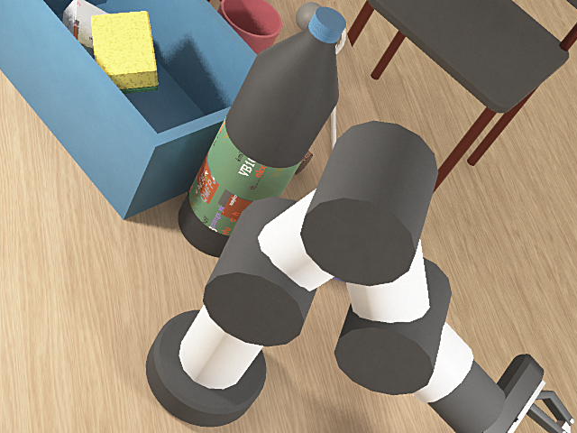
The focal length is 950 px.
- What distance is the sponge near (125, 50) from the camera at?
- 101.5 cm
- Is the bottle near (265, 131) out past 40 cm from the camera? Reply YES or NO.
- YES
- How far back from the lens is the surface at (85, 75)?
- 97.3 cm
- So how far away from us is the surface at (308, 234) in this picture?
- 69.9 cm
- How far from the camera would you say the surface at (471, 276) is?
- 244.1 cm
